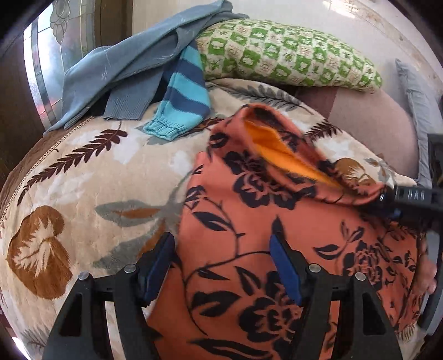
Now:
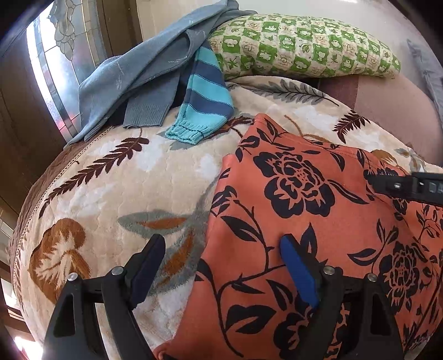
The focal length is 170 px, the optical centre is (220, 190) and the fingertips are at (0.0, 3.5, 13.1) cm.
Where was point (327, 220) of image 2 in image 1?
[292, 214]
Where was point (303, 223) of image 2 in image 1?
[270, 214]
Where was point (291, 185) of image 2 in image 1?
[258, 180]
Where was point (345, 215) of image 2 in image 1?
[310, 211]
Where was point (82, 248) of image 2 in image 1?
[60, 236]
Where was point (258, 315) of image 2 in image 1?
[218, 300]
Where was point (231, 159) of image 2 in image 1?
[203, 156]
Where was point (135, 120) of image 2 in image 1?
[115, 112]
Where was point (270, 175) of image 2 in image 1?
[239, 172]
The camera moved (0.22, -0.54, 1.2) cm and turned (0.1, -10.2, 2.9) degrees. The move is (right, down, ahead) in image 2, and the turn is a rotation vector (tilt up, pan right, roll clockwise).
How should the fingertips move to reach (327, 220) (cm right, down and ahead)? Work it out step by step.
Same point in image 1: (292, 214)
Lens distortion: too large to triangulate
Depth by eye: about 11.5 cm
Right of the camera: about 8.5 cm
Down from the camera: about 2.4 cm
From the fingertips = (right, down, depth) - fingertips = (8.5, 2.4, 11.5) - (0.0, 3.5, 13.1) = (8.5, -1.1, -1.6) cm
Between the fingers? no
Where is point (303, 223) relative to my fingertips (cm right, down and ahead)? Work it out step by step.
Same point in image 1: (270, 214)
Lens distortion: significant, but it mostly cancels in the depth
Without the rotation = (270, 214) rotated by (-0.1, 10.2, -2.9) degrees = (306, 213)
Shift in y = 213 - 223 = -10 px
Pixels from centre = 213 - 190 = 23 px
Depth = (focal length * move down - pixels from centre * move ahead) / shift = (170 * (-0.54) - 23 * 1.2) / (-10) = (-91.8 - 27.6) / (-10) = -119.4 / (-10) = 11.9 cm
Right of the camera: about 6.5 cm
Down from the camera: about 2.6 cm
From the fingertips = (right, down, depth) - fingertips = (6.5, 2.6, 11.9) - (0.0, 3.5, 13.1) = (6.5, -0.9, -1.2) cm
Between the fingers? no
